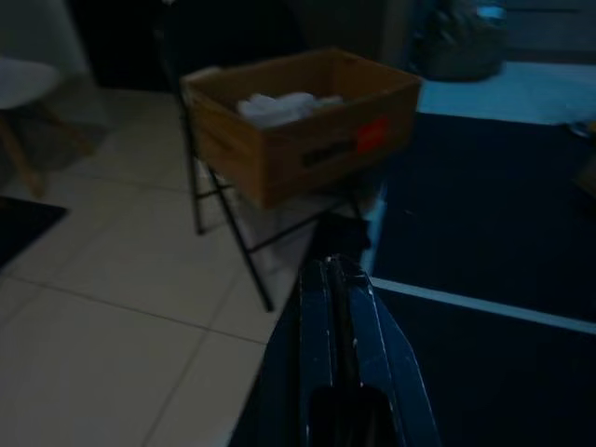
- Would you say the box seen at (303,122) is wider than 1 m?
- no
